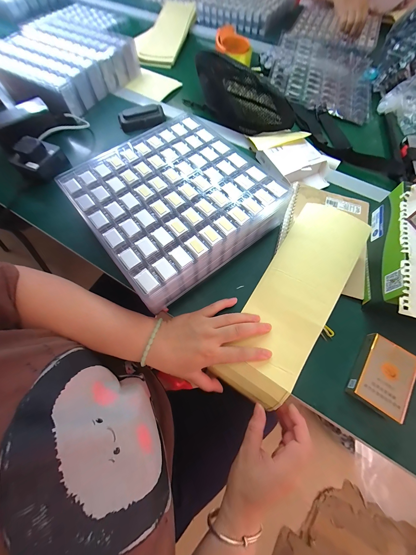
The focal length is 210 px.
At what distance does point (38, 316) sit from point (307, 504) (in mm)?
1070

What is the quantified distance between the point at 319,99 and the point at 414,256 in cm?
48.1

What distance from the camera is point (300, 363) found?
28.6 centimetres

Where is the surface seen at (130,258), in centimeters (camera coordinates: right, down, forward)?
(-10.3, -2.6, 27.3)

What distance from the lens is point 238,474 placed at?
251 millimetres

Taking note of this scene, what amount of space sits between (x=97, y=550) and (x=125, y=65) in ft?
2.855

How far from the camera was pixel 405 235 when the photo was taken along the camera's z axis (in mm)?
279

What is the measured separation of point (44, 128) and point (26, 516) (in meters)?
0.607

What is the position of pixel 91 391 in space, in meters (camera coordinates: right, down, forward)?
(-0.129, 0.126, 0.228)

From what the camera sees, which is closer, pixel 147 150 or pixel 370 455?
pixel 147 150

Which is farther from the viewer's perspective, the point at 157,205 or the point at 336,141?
the point at 336,141

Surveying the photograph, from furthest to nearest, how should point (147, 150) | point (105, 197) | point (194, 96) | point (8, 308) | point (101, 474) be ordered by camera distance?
point (194, 96)
point (147, 150)
point (105, 197)
point (8, 308)
point (101, 474)

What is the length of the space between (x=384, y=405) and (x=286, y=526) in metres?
0.849

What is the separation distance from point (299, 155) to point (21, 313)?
52.3 centimetres

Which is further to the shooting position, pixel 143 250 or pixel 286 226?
pixel 286 226

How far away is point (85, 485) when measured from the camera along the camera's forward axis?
0.177m

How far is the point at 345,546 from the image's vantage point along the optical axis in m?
0.705

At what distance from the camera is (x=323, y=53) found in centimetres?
58.2

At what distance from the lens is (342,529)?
72.3 cm

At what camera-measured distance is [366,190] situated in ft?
1.315

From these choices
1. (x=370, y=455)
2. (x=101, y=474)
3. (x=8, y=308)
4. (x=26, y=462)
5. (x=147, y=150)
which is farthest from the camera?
(x=370, y=455)

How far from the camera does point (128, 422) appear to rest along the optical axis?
0.726 ft

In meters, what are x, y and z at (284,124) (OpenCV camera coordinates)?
(0.163, -0.327, 0.441)
